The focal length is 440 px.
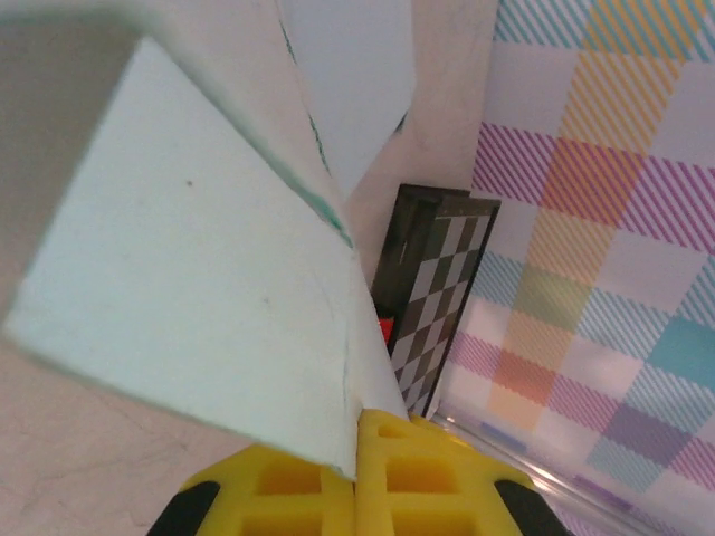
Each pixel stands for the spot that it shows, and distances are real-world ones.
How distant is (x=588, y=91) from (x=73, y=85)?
447 millimetres

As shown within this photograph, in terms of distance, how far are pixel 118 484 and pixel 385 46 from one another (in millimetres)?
322

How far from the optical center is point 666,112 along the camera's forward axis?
0.40 m

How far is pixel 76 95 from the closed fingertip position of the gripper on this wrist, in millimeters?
159

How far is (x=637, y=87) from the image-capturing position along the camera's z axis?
0.41m

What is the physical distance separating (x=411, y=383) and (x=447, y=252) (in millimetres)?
163

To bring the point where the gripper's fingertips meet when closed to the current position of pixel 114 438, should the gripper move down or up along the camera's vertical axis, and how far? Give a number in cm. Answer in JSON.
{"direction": "down", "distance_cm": 5.6}

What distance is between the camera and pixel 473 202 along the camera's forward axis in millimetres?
441

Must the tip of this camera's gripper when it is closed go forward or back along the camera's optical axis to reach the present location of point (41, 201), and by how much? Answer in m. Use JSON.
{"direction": "forward", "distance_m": 0.072}

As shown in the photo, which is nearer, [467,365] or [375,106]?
[375,106]

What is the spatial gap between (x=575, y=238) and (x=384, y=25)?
0.36 m

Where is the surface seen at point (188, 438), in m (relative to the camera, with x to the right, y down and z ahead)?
(-0.106, 0.110, 0.283)

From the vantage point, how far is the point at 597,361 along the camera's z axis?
602mm

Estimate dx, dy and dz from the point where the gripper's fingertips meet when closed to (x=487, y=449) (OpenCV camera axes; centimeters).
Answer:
(25.9, 30.7, 73.6)

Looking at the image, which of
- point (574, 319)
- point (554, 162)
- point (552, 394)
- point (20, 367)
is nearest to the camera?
point (20, 367)

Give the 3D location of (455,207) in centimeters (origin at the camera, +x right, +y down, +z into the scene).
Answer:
(9.6, -5.8, 40.7)

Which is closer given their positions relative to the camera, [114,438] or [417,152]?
[114,438]

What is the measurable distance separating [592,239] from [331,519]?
54.3 centimetres

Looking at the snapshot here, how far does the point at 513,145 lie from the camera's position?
1.659 feet

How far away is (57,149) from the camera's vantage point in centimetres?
16.2

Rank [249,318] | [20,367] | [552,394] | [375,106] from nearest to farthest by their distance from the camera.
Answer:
[249,318] → [20,367] → [375,106] → [552,394]

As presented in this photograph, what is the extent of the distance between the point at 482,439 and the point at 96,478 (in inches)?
29.84

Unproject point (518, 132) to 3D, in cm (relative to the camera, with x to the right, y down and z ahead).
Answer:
(19.0, -15.5, 49.3)

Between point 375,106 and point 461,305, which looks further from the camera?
point 461,305

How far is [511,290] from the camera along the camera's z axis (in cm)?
62.3

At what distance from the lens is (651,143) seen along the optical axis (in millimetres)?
424

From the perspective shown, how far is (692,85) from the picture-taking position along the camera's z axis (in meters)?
0.38
